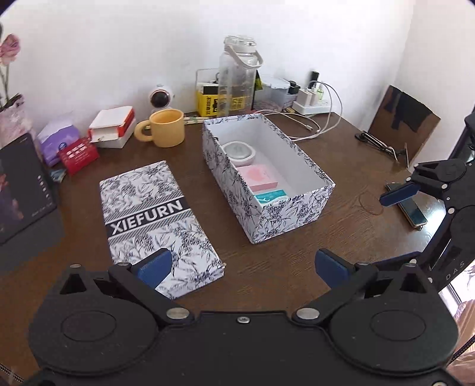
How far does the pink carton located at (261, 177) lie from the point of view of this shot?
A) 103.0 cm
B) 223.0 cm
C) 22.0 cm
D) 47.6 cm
D) 47.6 cm
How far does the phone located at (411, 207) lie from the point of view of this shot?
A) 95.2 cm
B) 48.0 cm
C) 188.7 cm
B) 48.0 cm
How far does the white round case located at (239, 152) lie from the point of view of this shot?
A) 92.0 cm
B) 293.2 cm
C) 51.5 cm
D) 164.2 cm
C) 51.5 cm
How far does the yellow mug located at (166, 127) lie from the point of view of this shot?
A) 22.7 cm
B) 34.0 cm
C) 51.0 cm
C) 51.0 cm
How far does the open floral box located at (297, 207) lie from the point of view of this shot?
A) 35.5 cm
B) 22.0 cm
A) 35.5 cm
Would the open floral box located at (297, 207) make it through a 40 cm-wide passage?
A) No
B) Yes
B) Yes
